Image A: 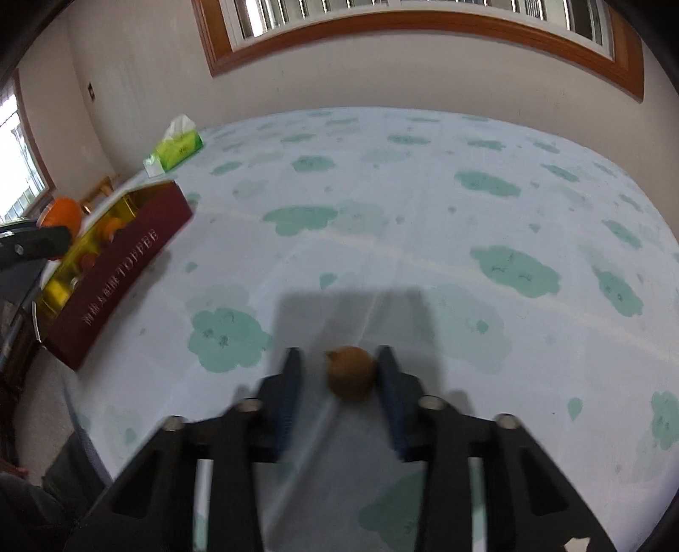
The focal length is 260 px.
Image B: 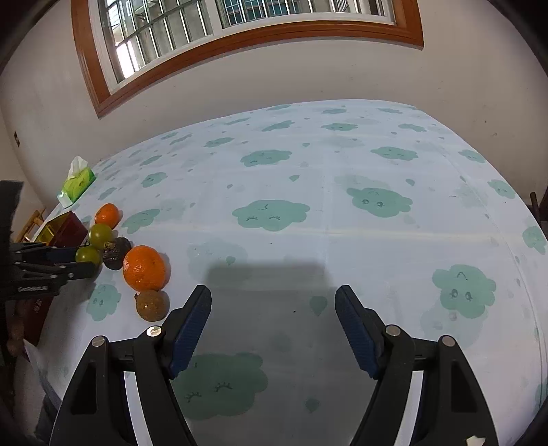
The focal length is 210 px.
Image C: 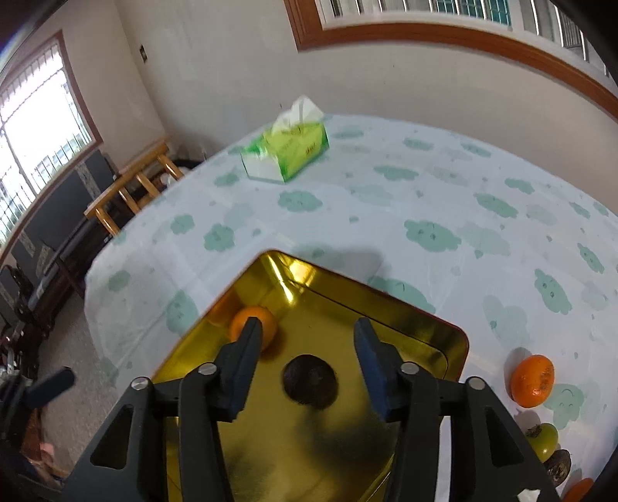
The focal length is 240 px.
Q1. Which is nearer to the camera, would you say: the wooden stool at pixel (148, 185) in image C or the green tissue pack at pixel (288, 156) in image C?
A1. The green tissue pack

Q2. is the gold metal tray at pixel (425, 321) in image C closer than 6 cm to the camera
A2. No

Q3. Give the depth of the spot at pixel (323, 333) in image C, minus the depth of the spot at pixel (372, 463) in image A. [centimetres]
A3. 9.4 cm

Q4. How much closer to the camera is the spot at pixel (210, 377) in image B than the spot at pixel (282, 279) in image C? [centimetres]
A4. 11.4 cm

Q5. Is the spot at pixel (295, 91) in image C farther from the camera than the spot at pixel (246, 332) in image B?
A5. Yes

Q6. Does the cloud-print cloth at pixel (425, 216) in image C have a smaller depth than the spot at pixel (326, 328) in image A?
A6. No

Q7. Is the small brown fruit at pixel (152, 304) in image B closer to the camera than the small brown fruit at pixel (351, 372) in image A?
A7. No

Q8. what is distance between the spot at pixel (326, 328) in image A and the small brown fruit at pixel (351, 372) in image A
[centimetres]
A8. 4.3 cm

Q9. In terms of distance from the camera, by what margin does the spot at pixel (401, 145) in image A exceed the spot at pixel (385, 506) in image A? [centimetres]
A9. 22.1 cm

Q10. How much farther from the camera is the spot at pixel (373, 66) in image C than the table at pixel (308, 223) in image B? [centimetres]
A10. 35.1 cm

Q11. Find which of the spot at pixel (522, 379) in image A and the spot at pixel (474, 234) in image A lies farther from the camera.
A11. The spot at pixel (474, 234) in image A

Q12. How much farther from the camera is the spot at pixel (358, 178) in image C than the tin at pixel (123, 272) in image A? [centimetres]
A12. 13.0 cm

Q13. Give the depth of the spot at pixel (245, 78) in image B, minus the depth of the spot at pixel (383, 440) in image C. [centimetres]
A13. 47.7 cm

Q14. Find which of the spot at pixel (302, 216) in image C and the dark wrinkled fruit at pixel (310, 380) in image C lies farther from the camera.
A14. The spot at pixel (302, 216) in image C

